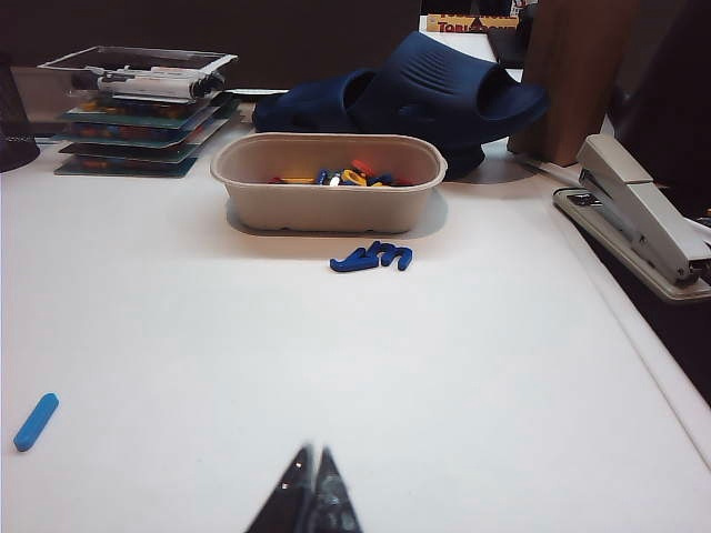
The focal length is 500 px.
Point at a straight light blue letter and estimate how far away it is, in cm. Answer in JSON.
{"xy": [36, 420], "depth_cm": 25.2}
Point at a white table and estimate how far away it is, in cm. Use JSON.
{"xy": [467, 379], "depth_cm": 28.7}
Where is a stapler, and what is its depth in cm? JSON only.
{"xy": [643, 218], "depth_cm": 36.4}
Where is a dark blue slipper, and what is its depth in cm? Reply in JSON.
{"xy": [422, 91], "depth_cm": 46.5}
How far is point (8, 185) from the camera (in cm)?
47.8
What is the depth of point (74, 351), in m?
0.300
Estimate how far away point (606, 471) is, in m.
0.240
